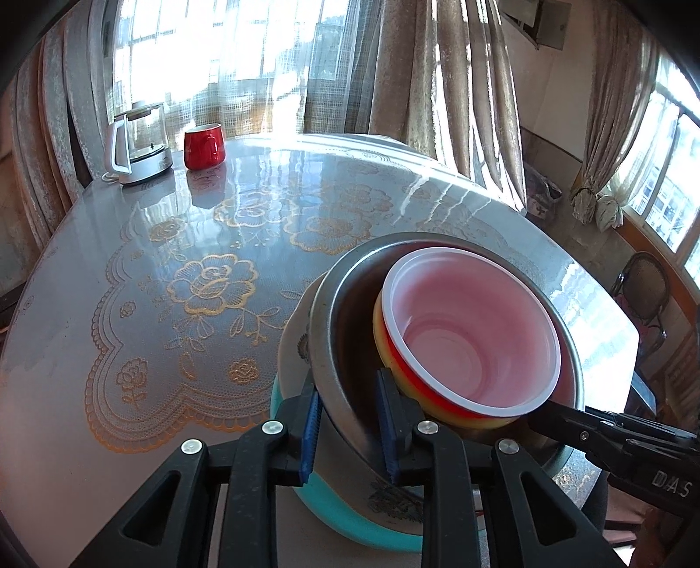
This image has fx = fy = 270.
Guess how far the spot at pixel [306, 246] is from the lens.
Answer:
28.7 cm
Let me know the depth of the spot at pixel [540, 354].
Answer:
12.9 cm
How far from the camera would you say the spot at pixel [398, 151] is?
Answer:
66.2 cm
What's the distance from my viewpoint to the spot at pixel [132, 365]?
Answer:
15.9 cm
